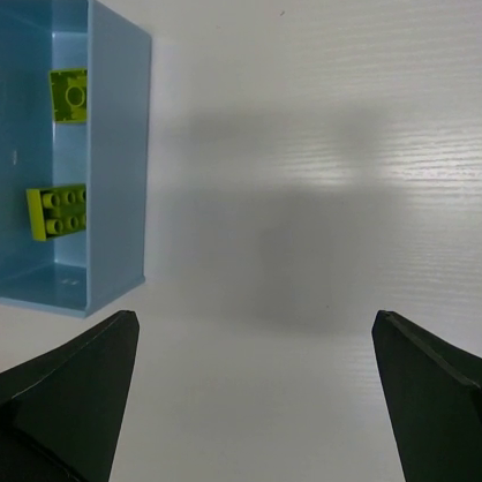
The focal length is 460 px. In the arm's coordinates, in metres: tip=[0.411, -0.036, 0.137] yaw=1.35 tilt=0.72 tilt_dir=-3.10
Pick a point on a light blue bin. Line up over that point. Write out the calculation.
Light blue bin: pixel (20, 35)
Going straight down, the gripper lands at: (307, 250)
Offset right in the image ~ -0.169 m
Offset up in the image ~ 0.131 m
Image right, in the arm's axes = (cos(yaw), sin(yaw)) = (cos(1.35), sin(1.35)) = (0.219, 0.976)
Image up, in the arm's axes = (-sin(yaw), cos(yaw)) = (-0.976, 0.219)
Move = offset right * image right + offset up * image up = -0.169 * (0.219, 0.976) + 0.131 * (-0.976, 0.219) = (-0.165, -0.136) m
Target = tip + move = (0.411, -0.036) + (-0.165, -0.136) = (0.246, -0.172) m
Length of the move = sqrt((-0.165)**2 + (-0.136)**2) = 0.214 m
Lined up already (within 0.02 m)? 0.214 >= 0.02, so no
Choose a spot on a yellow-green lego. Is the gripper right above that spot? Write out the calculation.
Yellow-green lego: pixel (55, 206)
Going straight down, the gripper lands at: (307, 250)
Offset right in the image ~ -0.151 m
Offset up in the image ~ 0.029 m
Image right, in the arm's axes = (cos(yaw), sin(yaw)) = (cos(1.35), sin(1.35)) = (0.219, 0.976)
Image up, in the arm's axes = (-sin(yaw), cos(yaw)) = (-0.976, 0.219)
Move = offset right * image right + offset up * image up = -0.151 * (0.219, 0.976) + 0.029 * (-0.976, 0.219) = (-0.061, -0.141) m
Target = tip + move = (0.411, -0.036) + (-0.061, -0.141) = (0.350, -0.177) m
Length of the move = sqrt((-0.061)**2 + (-0.141)**2) = 0.154 m
Lined up (within 0.02 m)? 0.154 >= 0.02, so no
